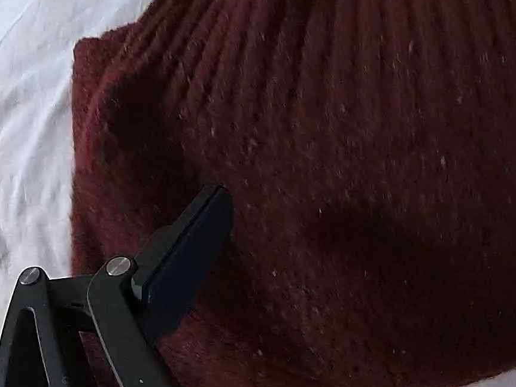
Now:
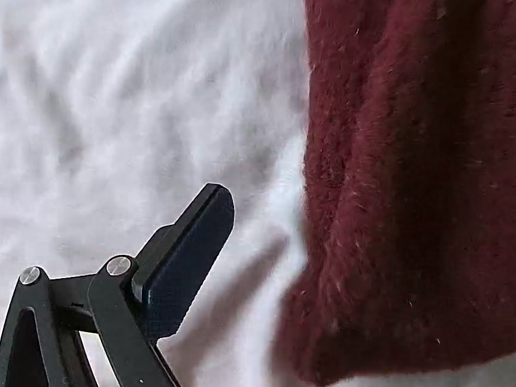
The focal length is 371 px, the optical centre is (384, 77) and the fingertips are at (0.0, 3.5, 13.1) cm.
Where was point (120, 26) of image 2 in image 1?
[12, 168]
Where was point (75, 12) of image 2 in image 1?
out of view
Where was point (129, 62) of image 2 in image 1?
[17, 192]
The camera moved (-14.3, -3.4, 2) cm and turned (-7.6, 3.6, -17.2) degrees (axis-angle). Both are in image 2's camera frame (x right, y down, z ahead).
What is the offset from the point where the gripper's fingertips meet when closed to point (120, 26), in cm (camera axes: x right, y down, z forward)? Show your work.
Match in image 1: (12, 168)
Lens distortion: too large to triangulate
Depth ≈ 15.5 cm
Right of the camera ≈ -13.7 cm
Down from the camera ≈ -2.7 cm
Offset = (right, down, depth) − fingertips = (-13.7, -2.7, 15.5) − (0.0, 3.5, 13.1) = (-13.7, -6.2, 2.4) cm
If I closed now, would that point be between the fingertips? no
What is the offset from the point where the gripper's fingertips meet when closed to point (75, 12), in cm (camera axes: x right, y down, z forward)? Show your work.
Match in image 1: out of view, so can't triangulate
Depth ≈ 15.2 cm
Right of the camera ≈ -17.5 cm
Down from the camera ≈ -3.7 cm
Offset = (right, down, depth) − fingertips = (-17.5, -3.7, 15.2) − (0.0, 3.5, 13.1) = (-17.5, -7.2, 2.1) cm
If I closed now, would that point be between the fingertips? no
